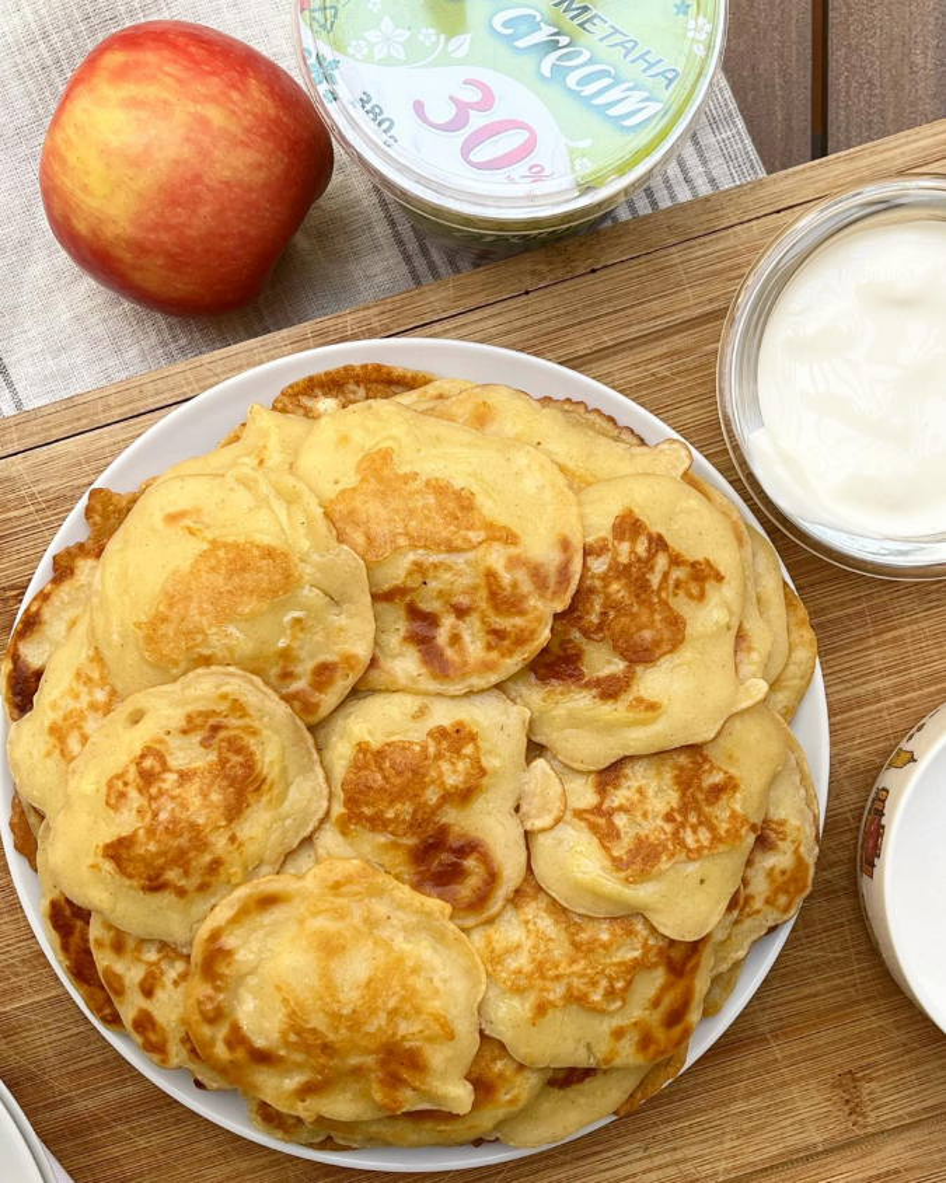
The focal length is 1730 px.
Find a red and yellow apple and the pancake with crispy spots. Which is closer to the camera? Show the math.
Red and yellow apple: at (182, 167), depth ≈ 51.8 cm
Pancake with crispy spots: at (337, 994), depth ≈ 43.5 cm
Comparison: 43.5 < 51.8
Closer to the camera: pancake with crispy spots
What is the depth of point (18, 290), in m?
0.58
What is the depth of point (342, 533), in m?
0.44
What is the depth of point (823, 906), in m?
0.55
